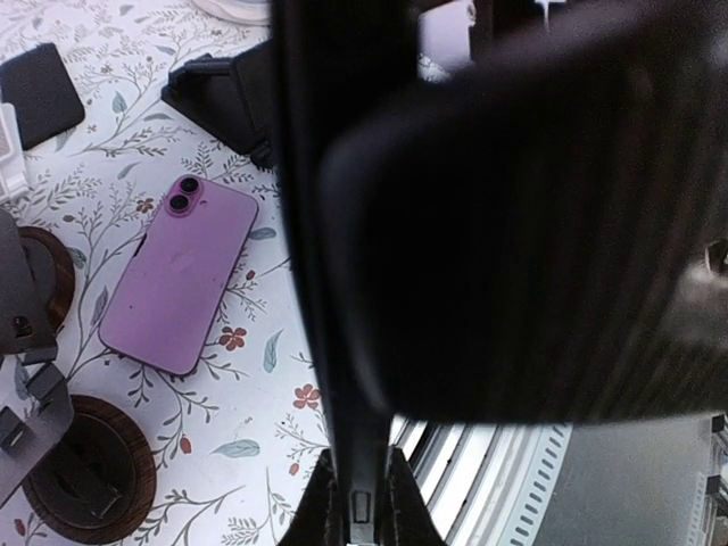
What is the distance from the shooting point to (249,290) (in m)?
0.265

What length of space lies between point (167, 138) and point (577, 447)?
47.1 centimetres

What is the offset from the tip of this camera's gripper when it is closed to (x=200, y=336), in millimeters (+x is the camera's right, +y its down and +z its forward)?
(-103, -8, 139)

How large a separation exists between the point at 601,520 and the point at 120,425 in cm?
42.7

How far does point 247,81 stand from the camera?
0.260m

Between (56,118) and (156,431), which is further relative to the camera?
(56,118)

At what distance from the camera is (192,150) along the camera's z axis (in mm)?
297

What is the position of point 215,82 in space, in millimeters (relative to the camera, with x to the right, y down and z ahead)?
(-140, -179, 329)

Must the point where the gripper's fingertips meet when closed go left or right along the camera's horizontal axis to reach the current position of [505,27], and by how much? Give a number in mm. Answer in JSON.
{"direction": "right", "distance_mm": 42}

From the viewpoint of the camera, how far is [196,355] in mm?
226

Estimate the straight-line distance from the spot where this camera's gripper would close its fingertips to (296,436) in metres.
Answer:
0.156

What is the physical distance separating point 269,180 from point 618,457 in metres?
0.450

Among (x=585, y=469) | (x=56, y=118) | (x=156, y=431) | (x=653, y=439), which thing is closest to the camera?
(x=156, y=431)

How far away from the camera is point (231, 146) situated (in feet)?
1.016

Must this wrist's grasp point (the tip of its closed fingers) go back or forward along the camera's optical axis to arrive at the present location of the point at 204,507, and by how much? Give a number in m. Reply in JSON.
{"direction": "forward", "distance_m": 0.098}

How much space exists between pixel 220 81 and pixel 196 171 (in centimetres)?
11.2

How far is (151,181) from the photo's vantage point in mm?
271

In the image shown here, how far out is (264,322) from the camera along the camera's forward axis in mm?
259

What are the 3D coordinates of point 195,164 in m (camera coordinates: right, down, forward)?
(-0.136, -0.085, 0.292)

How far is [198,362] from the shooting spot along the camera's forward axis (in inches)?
8.98

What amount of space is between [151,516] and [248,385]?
0.357 ft

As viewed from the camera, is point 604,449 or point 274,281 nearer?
point 274,281

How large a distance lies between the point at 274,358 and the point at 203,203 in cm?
12.7

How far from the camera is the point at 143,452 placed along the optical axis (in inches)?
7.44

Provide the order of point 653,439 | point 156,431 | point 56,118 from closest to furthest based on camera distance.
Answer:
1. point 156,431
2. point 56,118
3. point 653,439

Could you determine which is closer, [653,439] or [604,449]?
[604,449]

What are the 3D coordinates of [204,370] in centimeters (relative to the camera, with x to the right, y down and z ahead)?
(-10.0, 6.6, 23.0)
